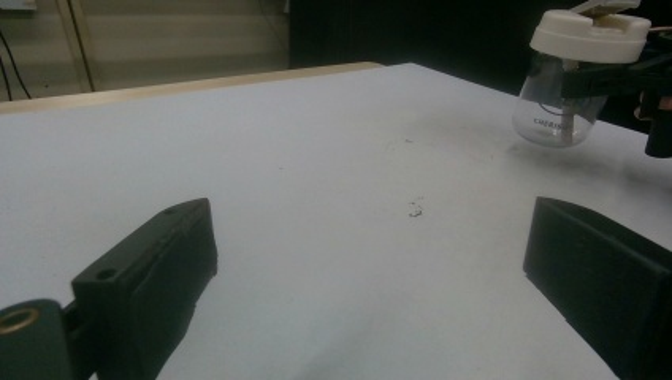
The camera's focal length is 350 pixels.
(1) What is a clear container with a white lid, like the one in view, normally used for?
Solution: It is normally used for holding a drink or other liquid.
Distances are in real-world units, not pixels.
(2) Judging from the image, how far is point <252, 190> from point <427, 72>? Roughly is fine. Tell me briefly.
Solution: Close to 20 inches.
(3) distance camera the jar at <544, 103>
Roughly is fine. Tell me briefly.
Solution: Around 13 inches.
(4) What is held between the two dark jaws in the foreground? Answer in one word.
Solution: Nothing
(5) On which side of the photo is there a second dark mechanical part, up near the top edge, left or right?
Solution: On the right
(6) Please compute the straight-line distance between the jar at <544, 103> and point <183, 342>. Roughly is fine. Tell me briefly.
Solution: roughly 14 inches
